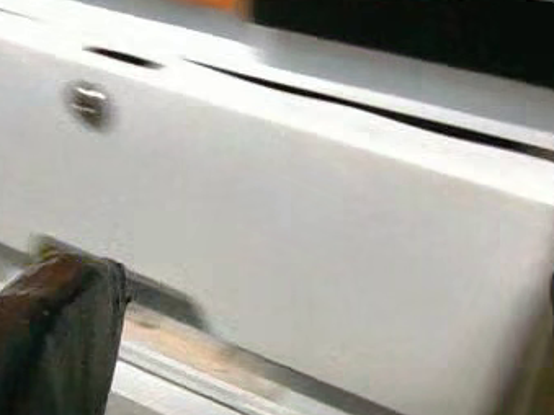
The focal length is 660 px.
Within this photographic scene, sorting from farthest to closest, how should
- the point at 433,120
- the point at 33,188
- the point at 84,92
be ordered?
the point at 33,188, the point at 84,92, the point at 433,120

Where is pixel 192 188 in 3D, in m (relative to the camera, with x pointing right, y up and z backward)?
(-0.039, 0.008, -0.310)

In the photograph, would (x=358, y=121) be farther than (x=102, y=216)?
No

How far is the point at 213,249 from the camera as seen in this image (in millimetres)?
326

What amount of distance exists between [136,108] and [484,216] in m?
0.156

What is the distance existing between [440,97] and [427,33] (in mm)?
30

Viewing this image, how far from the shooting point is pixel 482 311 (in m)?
0.273

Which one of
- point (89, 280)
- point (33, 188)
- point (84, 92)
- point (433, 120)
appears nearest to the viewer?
point (89, 280)

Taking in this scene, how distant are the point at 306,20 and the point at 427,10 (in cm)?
4.7

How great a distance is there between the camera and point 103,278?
0.090m

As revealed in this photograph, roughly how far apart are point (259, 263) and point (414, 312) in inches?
3.00

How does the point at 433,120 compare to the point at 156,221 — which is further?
the point at 156,221

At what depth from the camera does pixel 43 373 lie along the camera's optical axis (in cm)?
6.8

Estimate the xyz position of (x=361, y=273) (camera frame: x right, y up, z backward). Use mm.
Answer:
(37, -30, -291)

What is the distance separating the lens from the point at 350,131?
259 millimetres

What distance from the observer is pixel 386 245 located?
27.6cm

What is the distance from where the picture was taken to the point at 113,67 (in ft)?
0.965

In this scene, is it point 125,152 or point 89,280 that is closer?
point 89,280

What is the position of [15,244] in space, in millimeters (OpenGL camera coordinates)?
(-160, -23, -410)

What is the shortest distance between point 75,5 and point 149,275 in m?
0.141

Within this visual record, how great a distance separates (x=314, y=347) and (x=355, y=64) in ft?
0.475

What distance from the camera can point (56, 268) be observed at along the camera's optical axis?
8.5cm

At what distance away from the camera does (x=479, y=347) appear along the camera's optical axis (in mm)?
285
